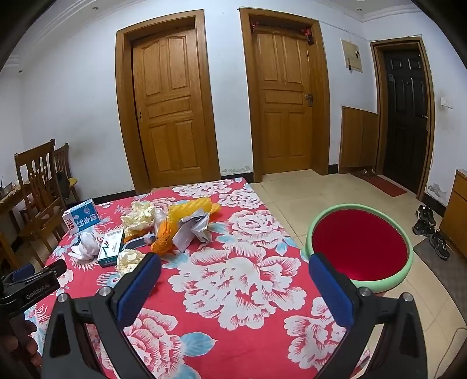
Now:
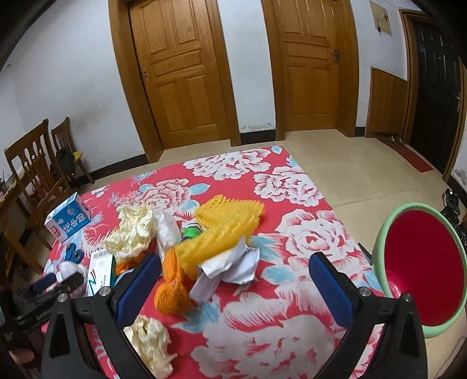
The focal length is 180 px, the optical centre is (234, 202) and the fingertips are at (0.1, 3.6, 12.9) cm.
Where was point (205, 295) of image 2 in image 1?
[181, 244]
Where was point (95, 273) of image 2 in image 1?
[108, 242]
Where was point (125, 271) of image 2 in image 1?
[131, 241]
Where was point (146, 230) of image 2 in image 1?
[149, 213]
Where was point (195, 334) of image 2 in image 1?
[172, 269]
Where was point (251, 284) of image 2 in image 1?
[208, 243]
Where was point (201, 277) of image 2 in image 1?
[180, 229]
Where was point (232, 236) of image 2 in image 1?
[196, 207]
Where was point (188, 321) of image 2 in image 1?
[169, 263]
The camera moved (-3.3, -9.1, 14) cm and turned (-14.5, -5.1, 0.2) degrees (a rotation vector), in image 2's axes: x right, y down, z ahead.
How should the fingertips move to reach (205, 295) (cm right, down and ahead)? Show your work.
Same point in image 1: (181, 244)
Lens distortion: noticeable, but triangulation still works here
Corrected for the turn = (181, 244) rotated by (14.5, 5.1, -0.2) degrees = (199, 197)
Parallax in y = 197 - 295 = -98 px
Pixels from centre = 197 - 202 = -5 px
Depth = (focal length × move down - pixels from centre × move ahead) / parallax = (180 × (-9.1) - (-5) × 14) / (-98) = (-1638 - (-70)) / (-98) = -1568 / (-98) = 16.0 cm
Right of the camera ≈ -2.9 cm
Down from the camera ≈ 9.2 cm
From the fingertips = (right, down, depth) - fingertips = (-2.9, 9.2, 16.0) - (0.1, 3.6, 12.9) = (-3.0, 5.6, 3.1) cm
Would the fingertips close on that exact spot? no
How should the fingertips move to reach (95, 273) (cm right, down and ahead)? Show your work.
Same point in image 1: (108, 242)
Lens distortion: too large to triangulate
Estimated depth ≈ 17.4 cm
Right of the camera ≈ -18.6 cm
Down from the camera ≈ 9.5 cm
From the fingertips = (right, down, depth) - fingertips = (-18.6, 9.5, 17.4) - (0.1, 3.6, 12.9) = (-18.7, 5.9, 4.5) cm
Would the fingertips close on that exact spot? no
